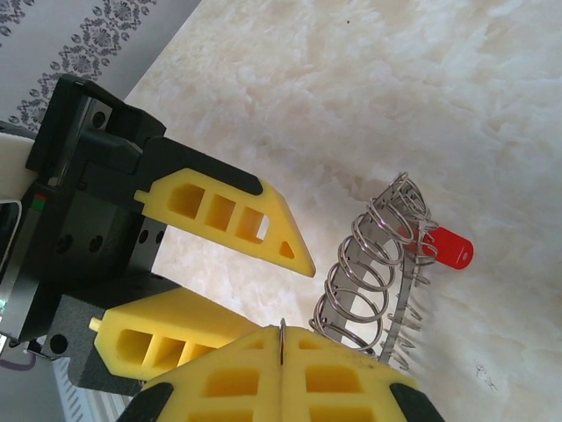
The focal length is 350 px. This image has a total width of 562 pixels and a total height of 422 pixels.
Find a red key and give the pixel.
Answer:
[450, 250]

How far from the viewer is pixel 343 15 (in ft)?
1.351

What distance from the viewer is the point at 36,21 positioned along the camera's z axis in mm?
548

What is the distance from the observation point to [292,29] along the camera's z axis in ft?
1.485

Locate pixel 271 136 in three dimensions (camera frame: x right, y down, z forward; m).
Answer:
(-0.011, -0.089, 0.397)

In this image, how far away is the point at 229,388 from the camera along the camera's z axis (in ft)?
0.235

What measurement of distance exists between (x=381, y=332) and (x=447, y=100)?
0.678 ft

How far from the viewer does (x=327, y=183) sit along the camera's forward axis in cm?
33.4

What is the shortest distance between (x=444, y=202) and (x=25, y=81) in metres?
0.673

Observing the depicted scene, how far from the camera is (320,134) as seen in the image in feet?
1.185

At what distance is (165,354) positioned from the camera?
0.116 m

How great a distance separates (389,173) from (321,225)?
7.6 cm

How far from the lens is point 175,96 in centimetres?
54.2

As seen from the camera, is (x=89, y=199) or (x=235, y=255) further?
(x=235, y=255)

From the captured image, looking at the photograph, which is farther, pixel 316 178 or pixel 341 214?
pixel 316 178

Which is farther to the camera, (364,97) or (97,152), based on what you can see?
(364,97)

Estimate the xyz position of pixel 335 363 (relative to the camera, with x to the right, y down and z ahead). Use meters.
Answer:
(0.011, 0.030, 0.070)

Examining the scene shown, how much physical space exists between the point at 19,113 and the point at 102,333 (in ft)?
2.162

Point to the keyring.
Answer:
(386, 272)
